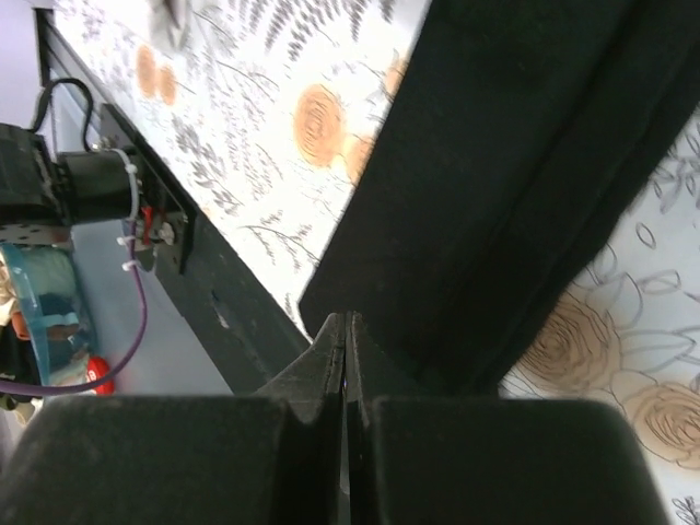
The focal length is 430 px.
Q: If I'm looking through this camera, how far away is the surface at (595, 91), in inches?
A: 4.7 in
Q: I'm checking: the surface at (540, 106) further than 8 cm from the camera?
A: yes
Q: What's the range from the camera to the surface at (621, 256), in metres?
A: 0.131 m
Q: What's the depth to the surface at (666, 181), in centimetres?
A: 11.9 cm
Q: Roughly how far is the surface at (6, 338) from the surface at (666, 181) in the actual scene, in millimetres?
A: 794 mm
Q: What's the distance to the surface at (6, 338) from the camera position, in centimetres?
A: 62.7 cm
